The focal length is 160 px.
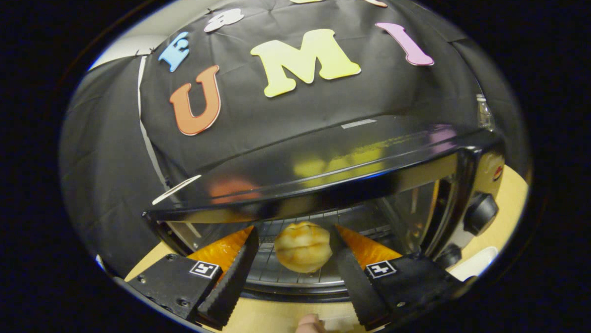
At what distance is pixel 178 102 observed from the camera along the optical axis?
0.512m

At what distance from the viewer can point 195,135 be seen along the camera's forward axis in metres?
0.557

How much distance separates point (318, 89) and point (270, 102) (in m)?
0.173

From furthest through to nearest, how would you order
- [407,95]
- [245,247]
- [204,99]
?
[204,99] → [407,95] → [245,247]

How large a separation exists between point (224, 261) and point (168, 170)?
796 mm

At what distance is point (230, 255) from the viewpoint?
8.8cm

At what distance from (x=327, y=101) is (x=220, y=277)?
1.764 feet

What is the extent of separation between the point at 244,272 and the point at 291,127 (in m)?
0.477

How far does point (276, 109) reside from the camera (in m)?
0.495

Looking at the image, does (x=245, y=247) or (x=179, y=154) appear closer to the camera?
(x=245, y=247)

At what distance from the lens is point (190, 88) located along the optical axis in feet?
1.640

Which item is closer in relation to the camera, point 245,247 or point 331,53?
point 245,247

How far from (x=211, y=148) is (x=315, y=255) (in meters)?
0.587

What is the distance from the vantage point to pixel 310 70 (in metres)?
0.454

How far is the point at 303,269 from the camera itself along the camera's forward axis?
0.384ft

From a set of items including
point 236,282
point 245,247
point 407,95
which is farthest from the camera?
point 407,95

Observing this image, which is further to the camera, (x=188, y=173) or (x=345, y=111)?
(x=188, y=173)

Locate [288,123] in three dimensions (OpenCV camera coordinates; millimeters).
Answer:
(-21, -157, 500)

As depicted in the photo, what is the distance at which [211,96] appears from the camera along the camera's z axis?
50.9 cm

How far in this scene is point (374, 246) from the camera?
0.306ft

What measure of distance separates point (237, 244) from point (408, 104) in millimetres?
635

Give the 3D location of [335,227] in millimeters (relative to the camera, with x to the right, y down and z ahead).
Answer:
(38, 64, 134)

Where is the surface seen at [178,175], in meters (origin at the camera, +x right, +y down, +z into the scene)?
(-0.562, 0.051, 0.611)
